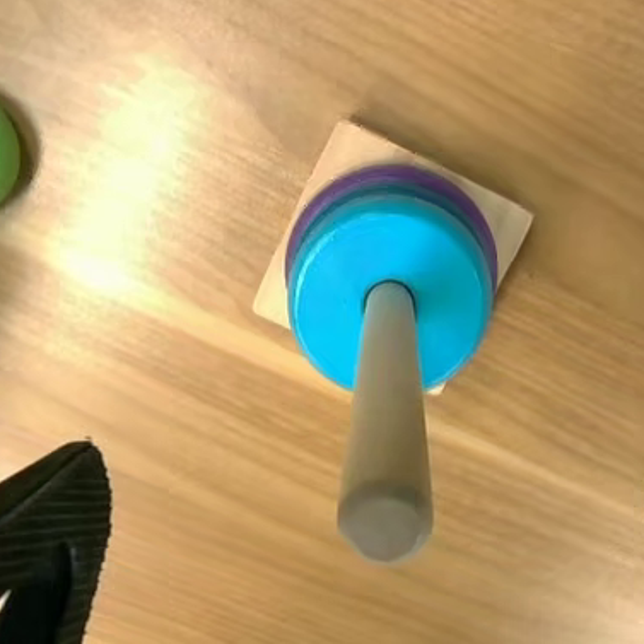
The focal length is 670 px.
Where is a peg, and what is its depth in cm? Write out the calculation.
Pixel: (390, 422)
Endpoints: (351, 423), (426, 423)
Apparent span = 426 - 351 = 75 px
Real span ≈ 1.3 cm
Distance = focal length * real span / apparent span = 670 * 1.3 / 75 = 11.6 cm
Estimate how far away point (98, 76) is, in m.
0.265
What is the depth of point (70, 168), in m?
0.272
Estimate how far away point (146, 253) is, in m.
0.279
